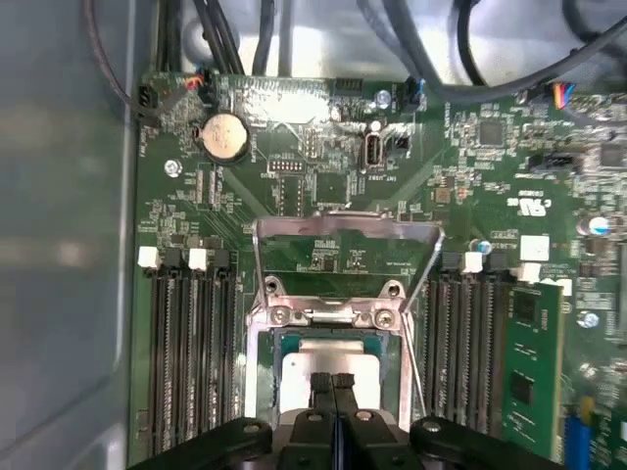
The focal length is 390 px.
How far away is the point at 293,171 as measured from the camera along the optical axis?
7.00 inches

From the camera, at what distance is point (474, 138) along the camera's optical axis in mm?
180

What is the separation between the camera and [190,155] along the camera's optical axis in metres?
0.177

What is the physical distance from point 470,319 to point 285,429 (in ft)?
0.353

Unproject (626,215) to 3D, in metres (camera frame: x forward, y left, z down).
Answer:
(0.182, -0.149, -0.011)

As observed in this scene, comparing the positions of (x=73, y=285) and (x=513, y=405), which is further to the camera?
(x=513, y=405)

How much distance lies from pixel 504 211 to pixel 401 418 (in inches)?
4.21

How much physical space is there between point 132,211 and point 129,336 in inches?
2.22

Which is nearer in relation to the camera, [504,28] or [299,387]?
[299,387]

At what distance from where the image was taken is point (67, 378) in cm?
13.2

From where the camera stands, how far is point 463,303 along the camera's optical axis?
0.176 meters

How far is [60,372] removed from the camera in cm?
12.8

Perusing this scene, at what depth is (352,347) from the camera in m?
0.170

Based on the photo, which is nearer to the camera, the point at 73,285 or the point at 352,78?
the point at 73,285

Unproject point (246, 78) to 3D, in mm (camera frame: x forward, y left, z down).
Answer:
(178, 30, -74)

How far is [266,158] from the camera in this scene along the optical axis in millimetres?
178

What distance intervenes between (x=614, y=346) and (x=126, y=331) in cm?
22.5
